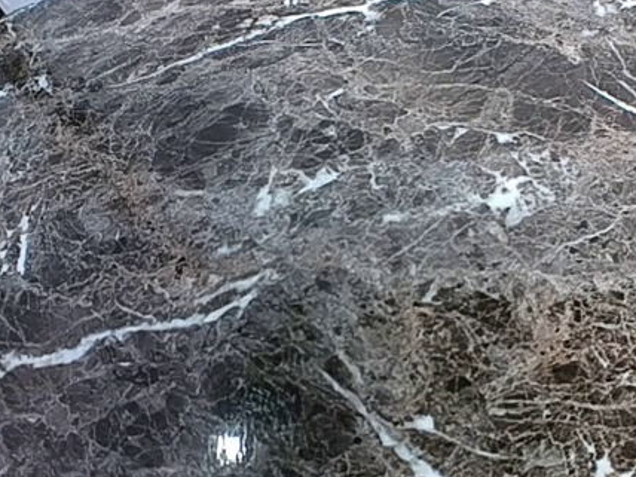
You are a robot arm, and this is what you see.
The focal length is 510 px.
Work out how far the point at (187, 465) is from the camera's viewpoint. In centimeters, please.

It's roughly 19.9 cm from the lens.

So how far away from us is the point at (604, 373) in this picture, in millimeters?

The depth is 187 mm.

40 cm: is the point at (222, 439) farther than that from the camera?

nope

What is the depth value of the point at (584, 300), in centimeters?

Roughly 20.2 cm from the viewpoint.

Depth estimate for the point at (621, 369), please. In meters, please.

About 0.186 m from the camera.

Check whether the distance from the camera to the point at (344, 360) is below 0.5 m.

yep

